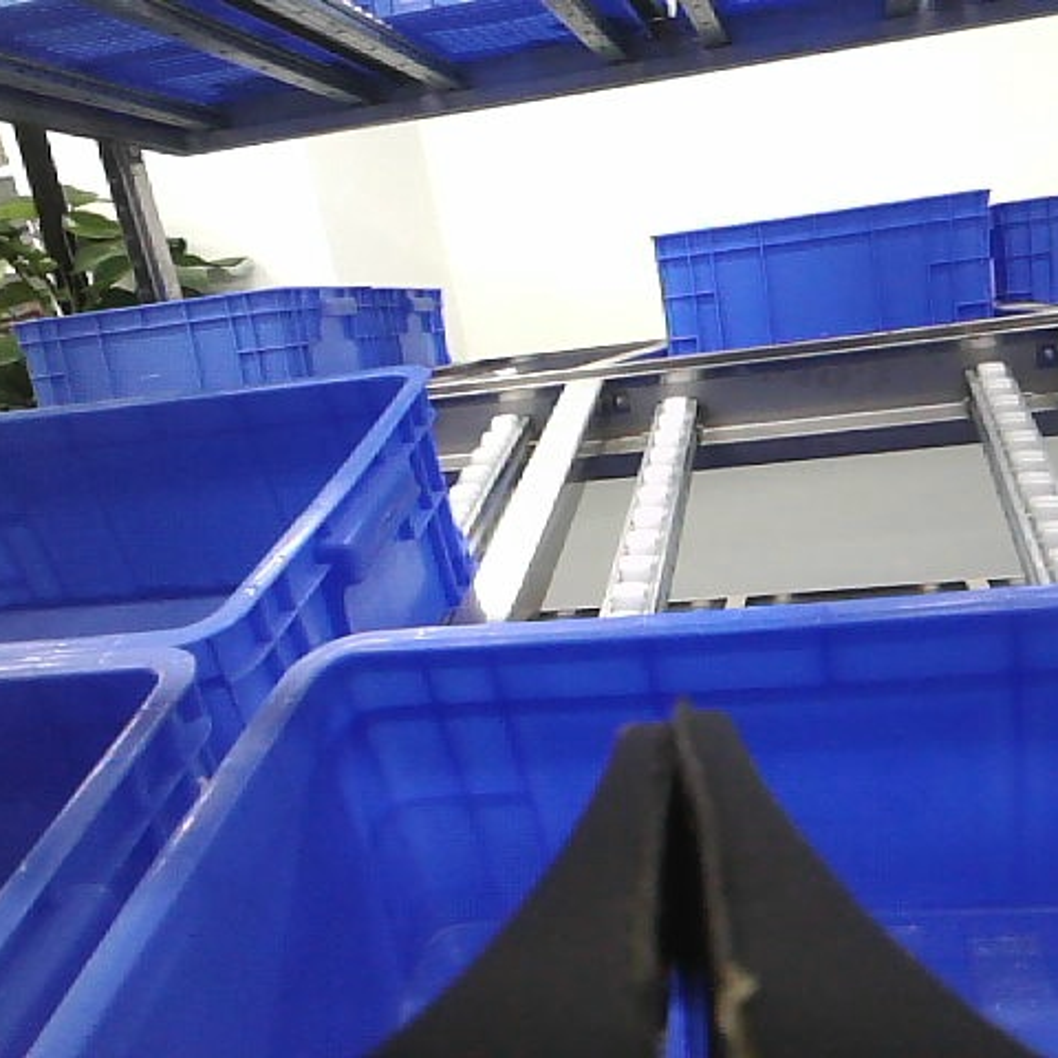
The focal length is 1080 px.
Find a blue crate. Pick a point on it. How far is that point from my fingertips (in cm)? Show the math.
Where the fingertips would meet: pixel (682, 802), depth ≈ 11.7 cm
Blue crate: pixel (893, 265), depth ≈ 141.7 cm
Ahead = object depth - fingertip depth = 141.7 - 11.7 = 130.0 cm
Right of the fingertips ≈ 30.9 cm
Down from the fingertips ≈ -34.3 cm
Total distance = √(ahead² + right² + down²) = √(130.0² + 30.9² + (-34.3)²) = 138.0 cm
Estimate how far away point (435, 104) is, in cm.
203.2
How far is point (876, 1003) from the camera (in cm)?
6.6
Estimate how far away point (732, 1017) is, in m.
0.066
